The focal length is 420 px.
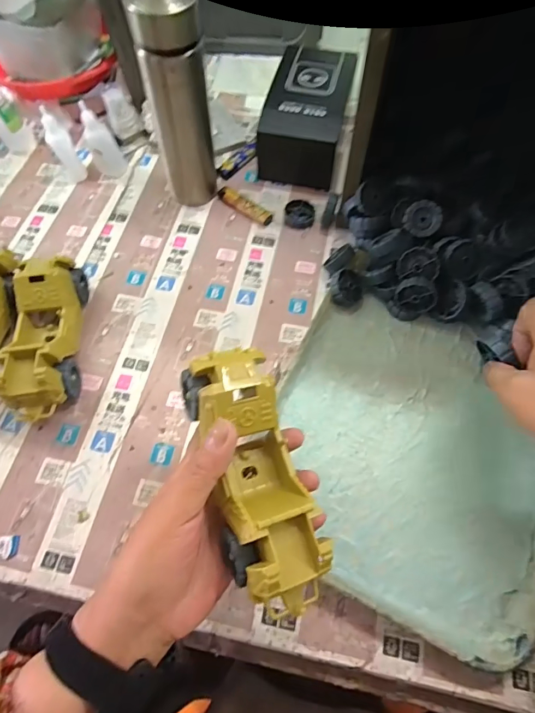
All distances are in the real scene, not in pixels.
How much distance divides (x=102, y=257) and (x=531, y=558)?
52.6 cm

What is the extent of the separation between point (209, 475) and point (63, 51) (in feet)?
1.968

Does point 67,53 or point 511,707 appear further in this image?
point 67,53

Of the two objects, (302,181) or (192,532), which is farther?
(302,181)

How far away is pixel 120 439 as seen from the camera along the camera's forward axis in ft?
1.330

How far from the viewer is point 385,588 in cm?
33.7

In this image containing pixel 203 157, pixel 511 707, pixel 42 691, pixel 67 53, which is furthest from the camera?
pixel 67 53

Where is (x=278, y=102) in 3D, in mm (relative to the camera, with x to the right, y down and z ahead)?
(13, -305, 505)

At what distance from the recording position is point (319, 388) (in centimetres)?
41.7

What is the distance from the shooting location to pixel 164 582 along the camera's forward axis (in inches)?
9.61

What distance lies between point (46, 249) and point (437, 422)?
0.490 metres

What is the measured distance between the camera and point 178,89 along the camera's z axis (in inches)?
16.58

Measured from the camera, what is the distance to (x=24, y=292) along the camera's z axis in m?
0.422

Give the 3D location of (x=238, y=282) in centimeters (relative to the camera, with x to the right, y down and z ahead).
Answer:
(-3.4, -8.6, 48.7)

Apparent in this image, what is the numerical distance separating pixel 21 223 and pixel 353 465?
506 millimetres

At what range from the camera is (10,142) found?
59.9cm

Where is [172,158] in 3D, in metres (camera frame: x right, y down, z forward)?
(-0.111, -0.231, 0.491)

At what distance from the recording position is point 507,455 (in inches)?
15.21

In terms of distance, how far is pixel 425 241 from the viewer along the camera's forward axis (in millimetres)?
443

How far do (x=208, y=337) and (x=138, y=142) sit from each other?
1.095 feet

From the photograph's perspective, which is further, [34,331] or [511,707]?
[34,331]

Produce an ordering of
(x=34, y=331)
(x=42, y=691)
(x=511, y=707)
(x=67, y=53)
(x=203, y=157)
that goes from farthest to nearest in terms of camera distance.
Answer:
(x=67, y=53), (x=203, y=157), (x=34, y=331), (x=511, y=707), (x=42, y=691)

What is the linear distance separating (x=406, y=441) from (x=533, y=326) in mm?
146
